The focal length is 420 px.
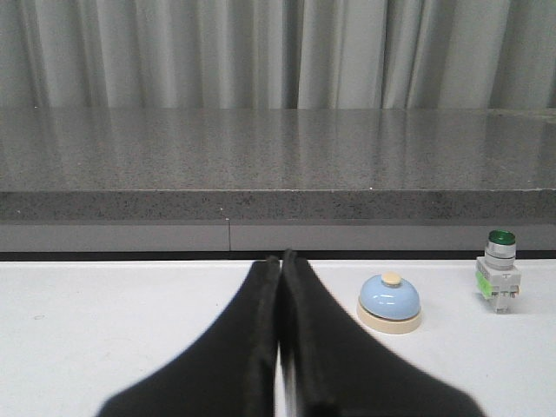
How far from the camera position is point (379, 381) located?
0.206 feet

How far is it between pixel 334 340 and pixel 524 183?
545 millimetres

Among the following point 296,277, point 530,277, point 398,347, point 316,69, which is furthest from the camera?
point 316,69

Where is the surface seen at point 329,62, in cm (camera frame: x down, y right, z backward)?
(-32.7, 13.2, -110.6)

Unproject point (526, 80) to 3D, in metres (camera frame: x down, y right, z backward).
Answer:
(-0.293, 0.668, -1.156)

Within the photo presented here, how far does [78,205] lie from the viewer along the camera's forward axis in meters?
0.517

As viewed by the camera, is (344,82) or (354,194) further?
(344,82)

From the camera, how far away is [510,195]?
0.513m

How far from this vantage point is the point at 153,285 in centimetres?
49.1

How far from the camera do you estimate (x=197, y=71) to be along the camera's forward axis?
1.118m

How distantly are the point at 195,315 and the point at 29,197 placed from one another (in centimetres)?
25.4

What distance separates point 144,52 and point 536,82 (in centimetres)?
103.1

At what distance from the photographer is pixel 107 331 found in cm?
41.5

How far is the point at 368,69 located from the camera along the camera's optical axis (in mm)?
1067

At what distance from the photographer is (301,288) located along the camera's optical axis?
0.327 ft

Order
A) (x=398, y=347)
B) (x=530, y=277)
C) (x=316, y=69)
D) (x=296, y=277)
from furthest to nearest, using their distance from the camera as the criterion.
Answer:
(x=316, y=69) → (x=530, y=277) → (x=398, y=347) → (x=296, y=277)

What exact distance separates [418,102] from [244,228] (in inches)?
29.76

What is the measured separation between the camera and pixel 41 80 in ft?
3.653

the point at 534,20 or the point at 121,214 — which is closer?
the point at 121,214

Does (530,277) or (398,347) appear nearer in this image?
(398,347)

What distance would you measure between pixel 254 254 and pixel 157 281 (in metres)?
0.125

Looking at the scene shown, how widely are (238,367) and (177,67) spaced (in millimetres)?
1093

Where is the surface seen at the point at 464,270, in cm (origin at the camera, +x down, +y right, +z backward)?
(9.9, 22.6, -52.3)
